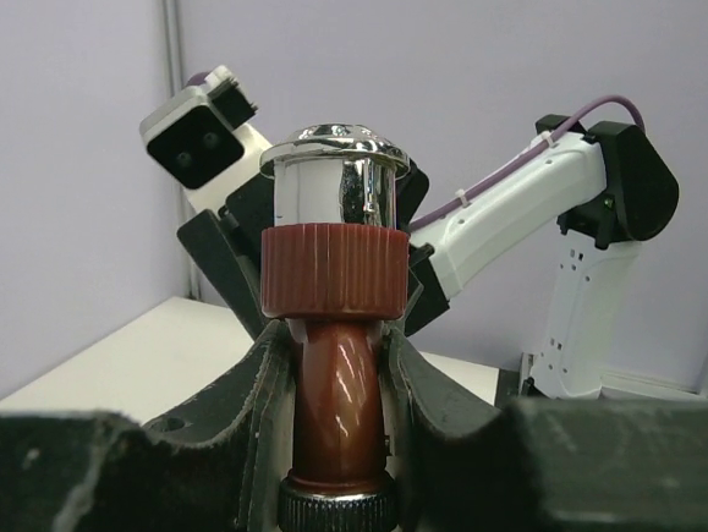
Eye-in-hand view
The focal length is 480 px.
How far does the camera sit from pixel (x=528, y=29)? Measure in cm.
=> around 70.4 centimeters
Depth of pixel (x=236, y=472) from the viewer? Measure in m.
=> around 0.062 meters
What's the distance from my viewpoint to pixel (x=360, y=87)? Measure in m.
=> around 0.818 meters
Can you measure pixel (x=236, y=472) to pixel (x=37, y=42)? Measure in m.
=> around 0.814 meters
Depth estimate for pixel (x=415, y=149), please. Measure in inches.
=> around 32.4 inches
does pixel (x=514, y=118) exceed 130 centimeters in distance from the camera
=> no
